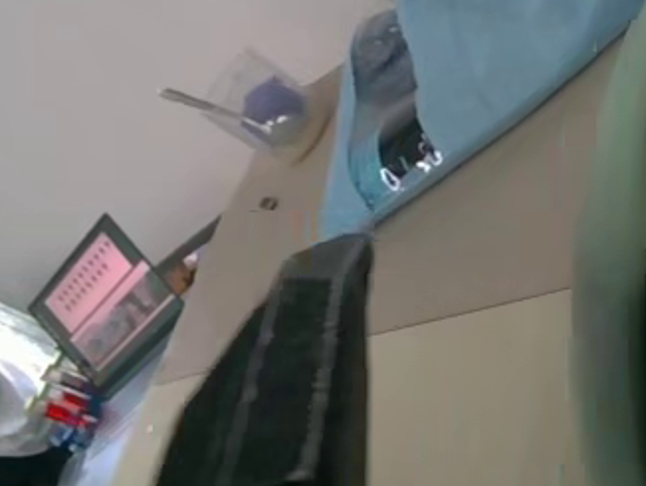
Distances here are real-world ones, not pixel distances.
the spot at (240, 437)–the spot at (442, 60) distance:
508 mm
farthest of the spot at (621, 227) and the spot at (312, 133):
the spot at (312, 133)
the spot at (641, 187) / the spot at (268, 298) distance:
45 mm
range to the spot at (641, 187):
89 mm
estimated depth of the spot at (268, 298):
80 mm
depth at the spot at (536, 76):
477 mm
